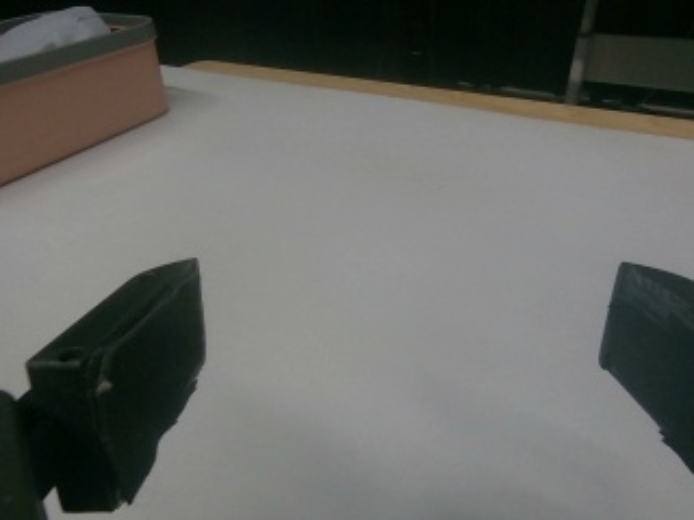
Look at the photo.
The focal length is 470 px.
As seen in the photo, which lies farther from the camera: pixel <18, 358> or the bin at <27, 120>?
The more distant is the bin at <27, 120>.
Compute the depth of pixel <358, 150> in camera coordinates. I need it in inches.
Estimated at 15.6 inches.
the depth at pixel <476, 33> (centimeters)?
Estimated at 185.4 centimeters.
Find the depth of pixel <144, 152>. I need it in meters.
It's about 0.428 meters away.
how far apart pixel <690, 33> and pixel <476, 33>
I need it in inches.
Around 28.6 inches.
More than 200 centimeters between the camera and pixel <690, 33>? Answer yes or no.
no
